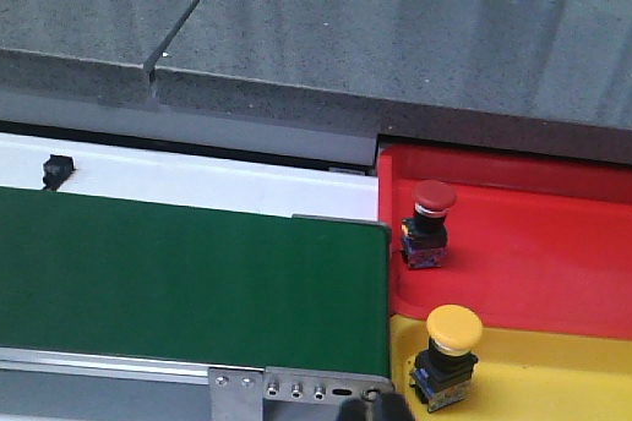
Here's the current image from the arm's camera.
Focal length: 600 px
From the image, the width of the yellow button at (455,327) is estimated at 3.6 cm.
